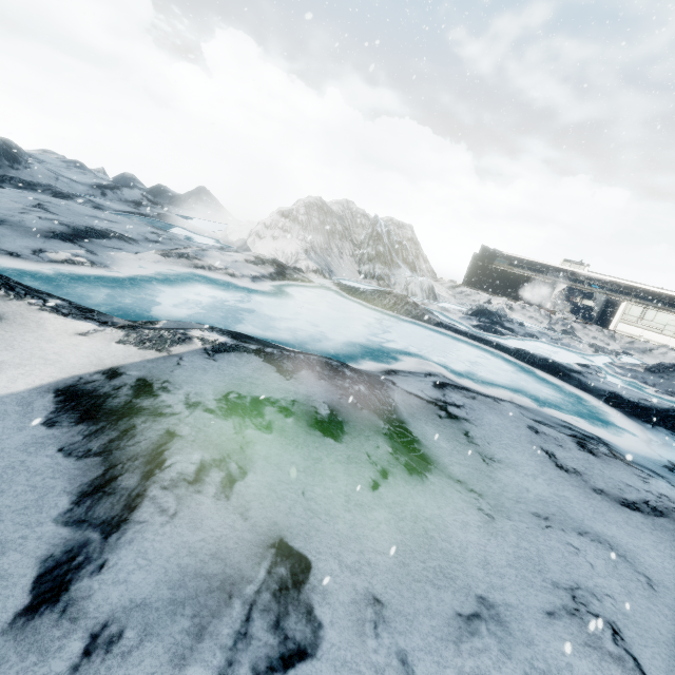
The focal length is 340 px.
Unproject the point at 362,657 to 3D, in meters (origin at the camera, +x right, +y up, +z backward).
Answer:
(0.17, -2.26, -2.38)

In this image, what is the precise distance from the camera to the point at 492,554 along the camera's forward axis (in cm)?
370

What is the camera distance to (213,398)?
4.43m

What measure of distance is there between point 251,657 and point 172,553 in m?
0.95

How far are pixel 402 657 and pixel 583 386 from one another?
13.2 meters

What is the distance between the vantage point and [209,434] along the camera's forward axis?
3.90 m

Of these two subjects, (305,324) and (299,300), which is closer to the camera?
(305,324)

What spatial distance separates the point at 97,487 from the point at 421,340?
1275 cm

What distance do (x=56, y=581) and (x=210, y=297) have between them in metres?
10.6

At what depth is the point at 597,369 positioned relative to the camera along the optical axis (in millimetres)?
16297

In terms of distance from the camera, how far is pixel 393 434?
17.5ft

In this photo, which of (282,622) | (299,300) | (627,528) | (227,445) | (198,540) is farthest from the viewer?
(299,300)

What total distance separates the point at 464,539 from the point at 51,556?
383 centimetres

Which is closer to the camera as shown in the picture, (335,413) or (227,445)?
(227,445)

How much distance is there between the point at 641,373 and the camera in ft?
58.6

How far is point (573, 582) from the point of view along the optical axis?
362 cm

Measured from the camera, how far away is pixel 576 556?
4.04 meters

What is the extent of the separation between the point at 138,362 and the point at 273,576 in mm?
3550

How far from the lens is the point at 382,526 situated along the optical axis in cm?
359

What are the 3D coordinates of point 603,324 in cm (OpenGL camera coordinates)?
(2440, 121, -3092)

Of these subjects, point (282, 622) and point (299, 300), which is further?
point (299, 300)

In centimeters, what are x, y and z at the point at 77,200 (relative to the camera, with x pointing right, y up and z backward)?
(-1846, 970, -2397)

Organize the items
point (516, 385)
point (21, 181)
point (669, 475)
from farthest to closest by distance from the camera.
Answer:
point (21, 181) → point (516, 385) → point (669, 475)
